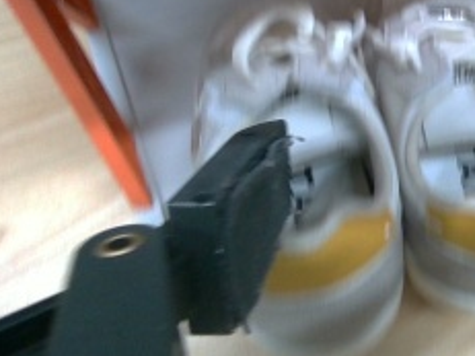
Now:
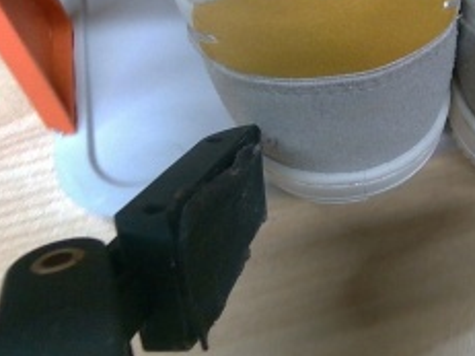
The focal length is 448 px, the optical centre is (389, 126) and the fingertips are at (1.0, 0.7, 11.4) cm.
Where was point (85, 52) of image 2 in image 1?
[144, 151]
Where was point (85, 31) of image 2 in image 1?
[140, 137]
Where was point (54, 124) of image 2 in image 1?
[137, 205]
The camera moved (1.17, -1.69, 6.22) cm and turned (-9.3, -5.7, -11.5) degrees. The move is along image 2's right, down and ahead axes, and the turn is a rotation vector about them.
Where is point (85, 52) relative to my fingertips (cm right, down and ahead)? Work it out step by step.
In image 1: (144, 151)
Lens distortion: small
With the camera's turn undone = (144, 151) rotated by (9.3, 5.7, 11.5) degrees = (203, 36)
Parallax in x = 203 - 85 = 118 px
Pixels from centre = 203 - 389 = -186 px
Depth = (focal length * move right - pixels from centre * move ahead) / parallax = (448 * 1.17 - (-186) * 6.22) / 118 = (524.16 - (-1156.92)) / 118 = 1681.08 / 118 = 14.2 cm
Right of the camera = (x - centre x) * depth / focal length = (85 - 389) * 14.2 / 448 = -9.6 cm
Down from the camera = (y - centre y) * depth / focal length = (52 - 126) * 14.2 / 448 = -2.3 cm
From the fingertips = (right, down, depth) - fingertips = (-9.6, -2.3, 14.2) - (1.0, 0.7, 11.4) = (-10.6, -3.0, 2.8) cm
Between the fingers? no
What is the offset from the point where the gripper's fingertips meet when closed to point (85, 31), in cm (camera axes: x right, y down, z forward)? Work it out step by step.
In image 1: (140, 137)
Lens distortion: small
With the camera's turn undone = (140, 137) rotated by (9.3, 5.7, 11.5) degrees = (201, 21)
Parallax in x = 201 - 85 = 116 px
Pixels from centre = 201 - 389 = -188 px
Depth = (focal length * move right - pixels from centre * move ahead) / parallax = (448 * 1.17 - (-188) * 6.22) / 116 = (524.16 - (-1169.36)) / 116 = 1693.52 / 116 = 14.6 cm
Right of the camera = (x - centre x) * depth / focal length = (85 - 389) * 14.6 / 448 = -9.9 cm
Down from the camera = (y - centre y) * depth / focal length = (31 - 126) * 14.6 / 448 = -3.1 cm
From the fingertips = (right, down, depth) - fingertips = (-9.9, -3.1, 14.6) - (1.0, 0.7, 11.4) = (-10.9, -3.8, 3.2) cm
Between the fingers? no
